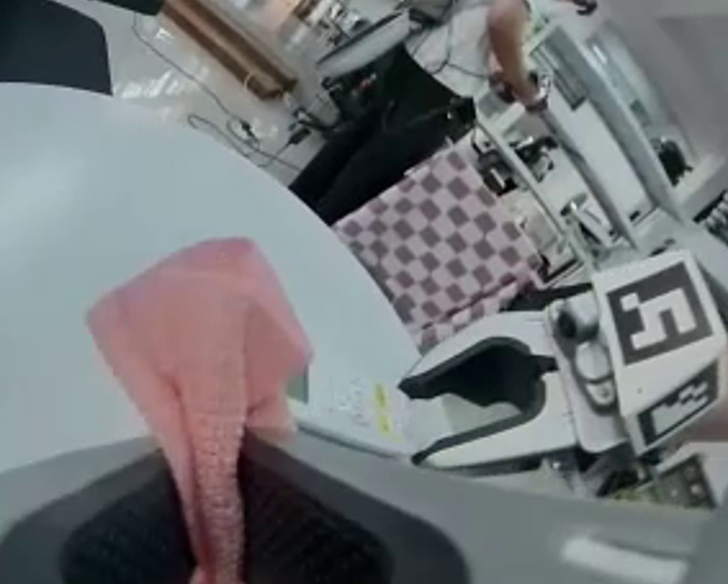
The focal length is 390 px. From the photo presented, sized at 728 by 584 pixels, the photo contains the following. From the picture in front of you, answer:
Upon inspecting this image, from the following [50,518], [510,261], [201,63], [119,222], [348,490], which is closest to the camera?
[50,518]

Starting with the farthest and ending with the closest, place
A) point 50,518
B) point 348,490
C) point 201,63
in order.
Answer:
point 201,63 → point 348,490 → point 50,518

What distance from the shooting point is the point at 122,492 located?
6.8 centimetres

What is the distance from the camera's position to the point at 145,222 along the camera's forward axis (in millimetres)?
202

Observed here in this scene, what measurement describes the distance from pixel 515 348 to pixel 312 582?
0.740 ft

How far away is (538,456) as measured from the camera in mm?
237

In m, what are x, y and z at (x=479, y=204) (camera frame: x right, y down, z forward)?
(0.448, -0.321, 1.531)

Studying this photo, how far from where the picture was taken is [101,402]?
0.131 m

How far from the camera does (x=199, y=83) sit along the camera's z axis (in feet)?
6.578

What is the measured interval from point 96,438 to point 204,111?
85.80 inches

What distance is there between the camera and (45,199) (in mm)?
145

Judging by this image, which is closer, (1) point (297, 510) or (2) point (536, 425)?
(1) point (297, 510)

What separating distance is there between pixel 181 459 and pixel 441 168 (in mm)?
1528

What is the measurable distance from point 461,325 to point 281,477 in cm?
172.6

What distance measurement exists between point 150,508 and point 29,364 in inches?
3.36

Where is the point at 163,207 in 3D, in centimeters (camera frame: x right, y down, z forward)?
(-12.6, -5.5, 22.2)

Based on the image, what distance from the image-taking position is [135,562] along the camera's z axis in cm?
7.2

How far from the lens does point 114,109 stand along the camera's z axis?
8.88 inches

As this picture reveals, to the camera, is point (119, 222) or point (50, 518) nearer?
point (50, 518)

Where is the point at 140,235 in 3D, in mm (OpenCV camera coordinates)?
(-125, -31, 193)

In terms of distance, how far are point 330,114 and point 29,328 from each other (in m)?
3.050

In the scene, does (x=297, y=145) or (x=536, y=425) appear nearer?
(x=536, y=425)

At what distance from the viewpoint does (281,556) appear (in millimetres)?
90
